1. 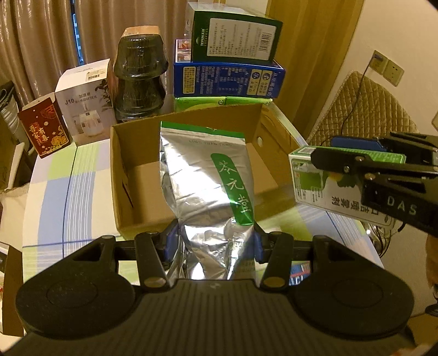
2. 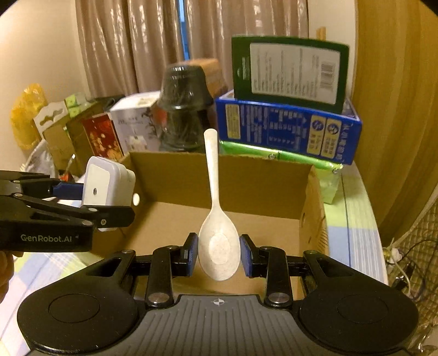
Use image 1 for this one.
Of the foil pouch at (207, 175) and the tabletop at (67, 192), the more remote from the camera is the tabletop.
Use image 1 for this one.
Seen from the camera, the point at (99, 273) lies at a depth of 5.6 centimeters.
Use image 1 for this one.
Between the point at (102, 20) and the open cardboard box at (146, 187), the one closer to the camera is the open cardboard box at (146, 187).
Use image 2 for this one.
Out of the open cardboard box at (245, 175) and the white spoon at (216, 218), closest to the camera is the white spoon.
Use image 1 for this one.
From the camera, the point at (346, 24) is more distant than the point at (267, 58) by 14.3 centimeters.
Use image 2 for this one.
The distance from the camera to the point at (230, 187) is 35.3 centimeters.
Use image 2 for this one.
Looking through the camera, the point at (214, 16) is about 96.9 centimeters away.
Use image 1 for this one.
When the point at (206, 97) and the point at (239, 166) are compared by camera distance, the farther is the point at (206, 97).
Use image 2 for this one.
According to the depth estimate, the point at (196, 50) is 113.4 centimeters from the camera.
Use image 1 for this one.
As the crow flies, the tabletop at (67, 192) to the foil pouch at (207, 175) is 41.3 centimeters.
